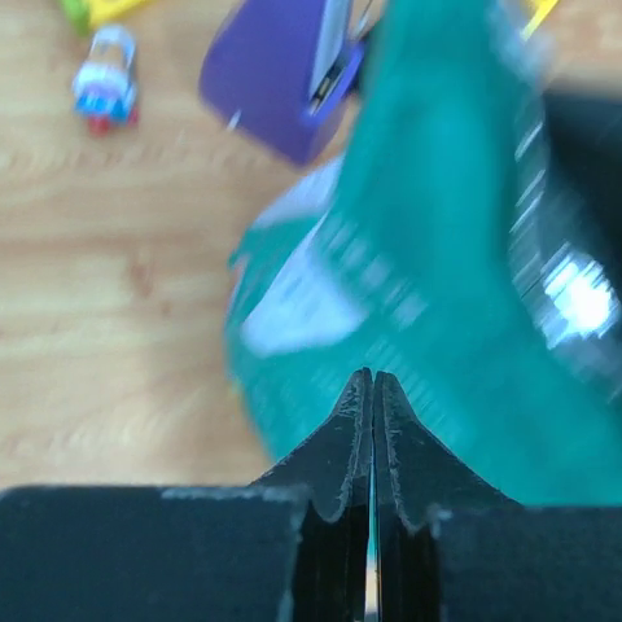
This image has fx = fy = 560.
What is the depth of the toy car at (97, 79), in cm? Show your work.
True span ≈ 4.0 cm
Opposite edges: (74, 80), (133, 78)
Apparent span = sqrt((133 - 74)^2 + (80 - 78)^2) = 59 px
Depth = focal length * true span / apparent span = 560 * 4.0 / 59 = 38.0 cm
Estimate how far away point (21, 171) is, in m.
0.404
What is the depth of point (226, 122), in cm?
45.6
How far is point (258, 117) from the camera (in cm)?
43.2
